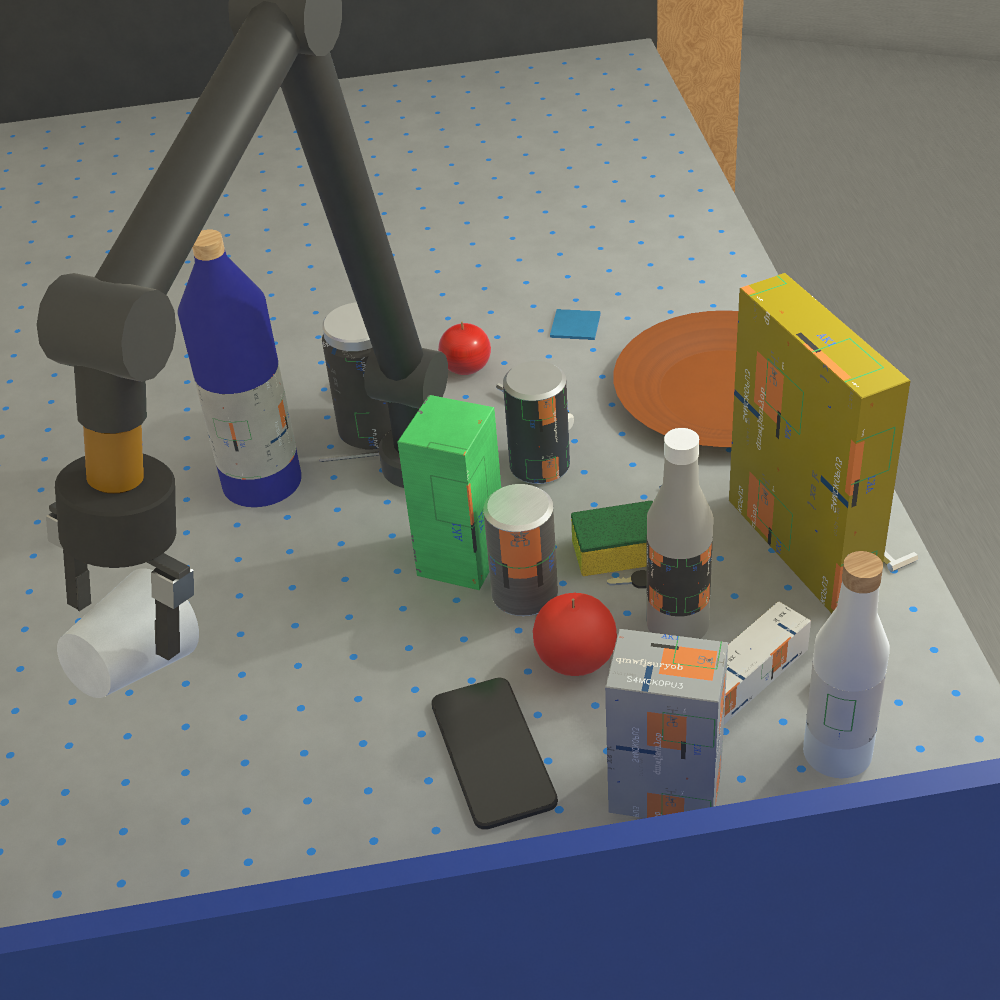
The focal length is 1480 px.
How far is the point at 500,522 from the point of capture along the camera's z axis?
1.38m

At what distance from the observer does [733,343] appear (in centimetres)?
175.3

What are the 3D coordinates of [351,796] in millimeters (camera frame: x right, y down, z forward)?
(-131, 261, 1308)

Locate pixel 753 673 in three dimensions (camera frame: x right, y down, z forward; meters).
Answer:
(0.228, 0.156, 1.334)

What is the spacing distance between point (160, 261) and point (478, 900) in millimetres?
488

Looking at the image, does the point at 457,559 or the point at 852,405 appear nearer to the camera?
the point at 852,405

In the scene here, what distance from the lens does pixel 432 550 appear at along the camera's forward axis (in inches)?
57.96

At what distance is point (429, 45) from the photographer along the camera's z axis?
2.34m

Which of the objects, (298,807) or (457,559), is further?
(457,559)

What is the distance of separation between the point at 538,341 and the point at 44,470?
594 millimetres

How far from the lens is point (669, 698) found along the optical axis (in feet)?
3.80

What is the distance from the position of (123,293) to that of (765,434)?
2.241 ft

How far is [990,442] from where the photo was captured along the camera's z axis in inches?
105.42

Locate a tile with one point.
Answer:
(575, 324)

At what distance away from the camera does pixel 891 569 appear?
146.6 cm

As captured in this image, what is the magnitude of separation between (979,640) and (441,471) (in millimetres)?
1262

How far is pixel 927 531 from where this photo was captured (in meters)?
2.52

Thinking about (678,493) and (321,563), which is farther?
(321,563)
